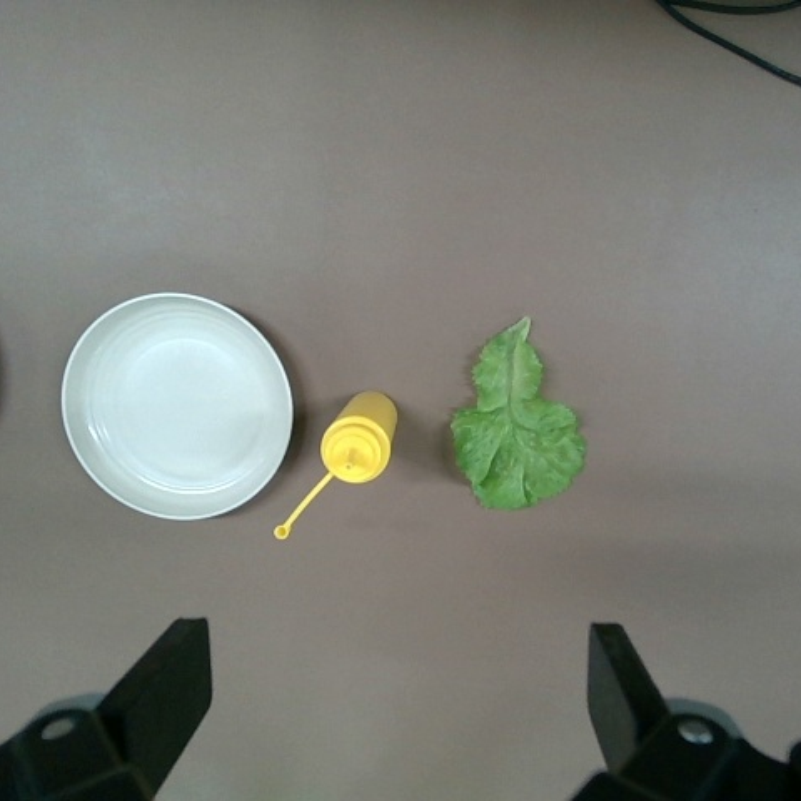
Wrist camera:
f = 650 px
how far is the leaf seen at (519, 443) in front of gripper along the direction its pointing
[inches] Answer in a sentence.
Along where the gripper points, the separation between its tips and the leaf seen at (519, 443) is 16.2 in.
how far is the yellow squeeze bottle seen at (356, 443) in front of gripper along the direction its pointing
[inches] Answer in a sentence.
Along where the gripper points, the separation between its tips and the yellow squeeze bottle seen at (356, 443) is 10.8 in.
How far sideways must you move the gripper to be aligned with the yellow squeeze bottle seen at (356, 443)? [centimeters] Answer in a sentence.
To line the gripper up with the yellow squeeze bottle seen at (356, 443), it needs to move 4.8 cm to the left.
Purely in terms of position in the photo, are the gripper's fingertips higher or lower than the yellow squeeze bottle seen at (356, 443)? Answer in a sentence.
In the photo, the gripper's fingertips appear lower than the yellow squeeze bottle seen at (356, 443).
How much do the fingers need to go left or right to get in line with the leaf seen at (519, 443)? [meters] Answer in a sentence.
The left/right displacement of the leaf seen at (519, 443) relative to the tool tip is 0.078 m to the right.
